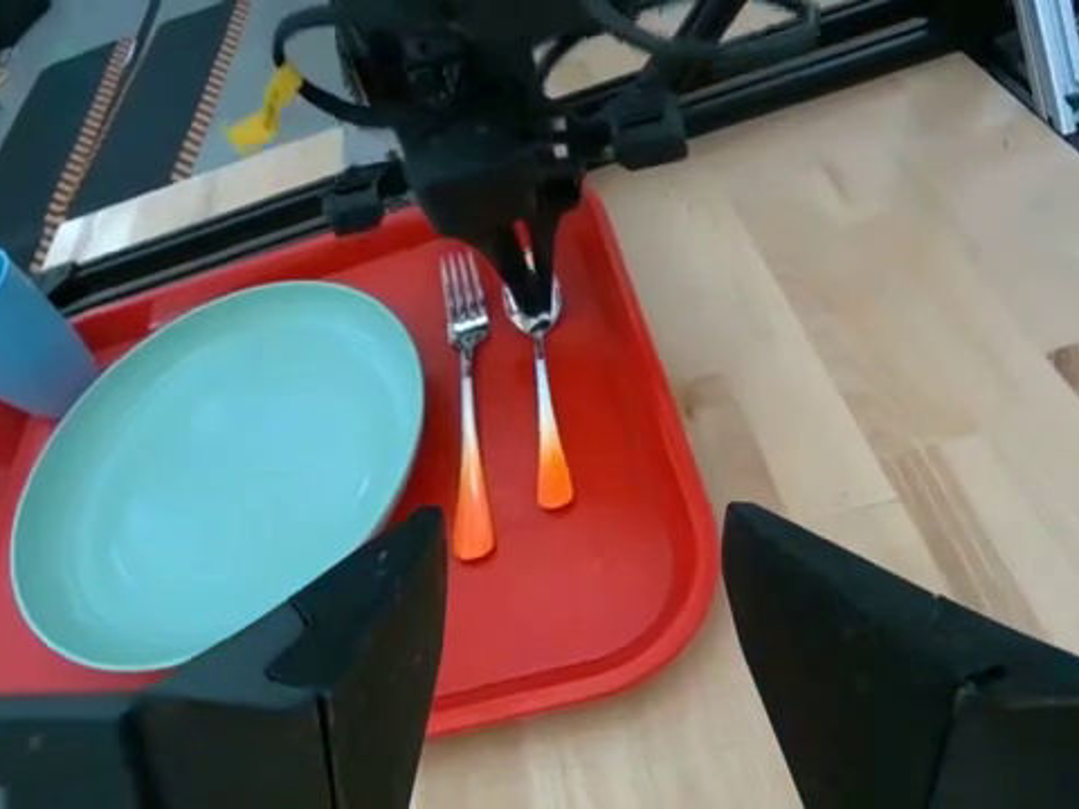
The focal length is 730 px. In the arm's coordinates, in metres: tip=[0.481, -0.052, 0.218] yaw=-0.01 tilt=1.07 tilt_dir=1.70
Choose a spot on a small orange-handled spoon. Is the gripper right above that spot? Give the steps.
Small orange-handled spoon: at (542, 407)
Where the gripper would land: below the image
Error right in the image ~ -0.050 m
Error up in the image ~ 0.201 m
Image right, in the arm's axes = (cos(yaw), sin(yaw)) = (cos(-0.01), sin(-0.01)) = (1.000, -0.010)
Image up, in the arm's axes = (-sin(yaw), cos(yaw)) = (0.010, 1.000)
Move = error right * image right + error up * image up = -0.050 * (1.000, -0.010) + 0.201 * (0.010, 1.000) = (-0.048, 0.202) m
New position = tip + move = (0.481, -0.052) + (-0.048, 0.202) = (0.433, 0.150) m
Distance to move = sqrt((-0.048)**2 + 0.202**2) = 0.208 m
Lined up (within 0.02 m)? 0.208 >= 0.02, so no
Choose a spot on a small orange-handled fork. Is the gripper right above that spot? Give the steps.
Small orange-handled fork: at (464, 407)
Where the gripper would land: below the image
Error right in the image ~ -0.096 m
Error up in the image ~ 0.211 m
Image right, in the arm's axes = (cos(yaw), sin(yaw)) = (cos(-0.01), sin(-0.01)) = (1.000, -0.010)
Image up, in the arm's axes = (-sin(yaw), cos(yaw)) = (0.010, 1.000)
Move = error right * image right + error up * image up = -0.096 * (1.000, -0.010) + 0.211 * (0.010, 1.000) = (-0.094, 0.212) m
New position = tip + move = (0.481, -0.052) + (-0.094, 0.212) = (0.387, 0.160) m
Distance to move = sqrt((-0.094)**2 + 0.212**2) = 0.232 m
Lined up (within 0.02 m)? 0.232 >= 0.02, so no
